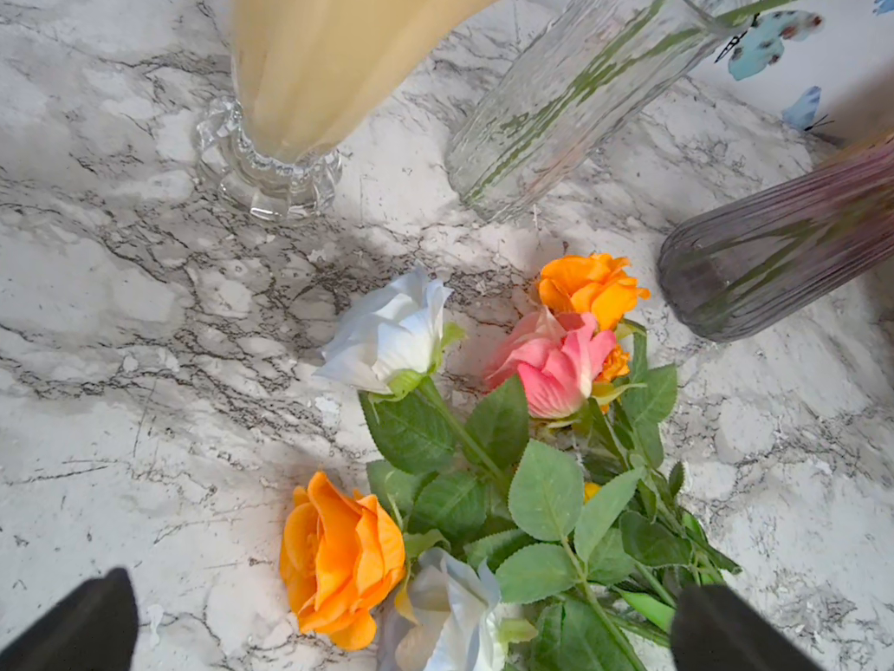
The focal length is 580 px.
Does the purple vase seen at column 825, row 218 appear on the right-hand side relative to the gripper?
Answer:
yes
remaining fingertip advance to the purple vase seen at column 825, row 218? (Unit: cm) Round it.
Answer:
30
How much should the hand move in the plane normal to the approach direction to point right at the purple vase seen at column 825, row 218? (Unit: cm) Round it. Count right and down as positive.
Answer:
28, 5
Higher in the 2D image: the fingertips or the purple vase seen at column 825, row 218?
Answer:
the purple vase seen at column 825, row 218
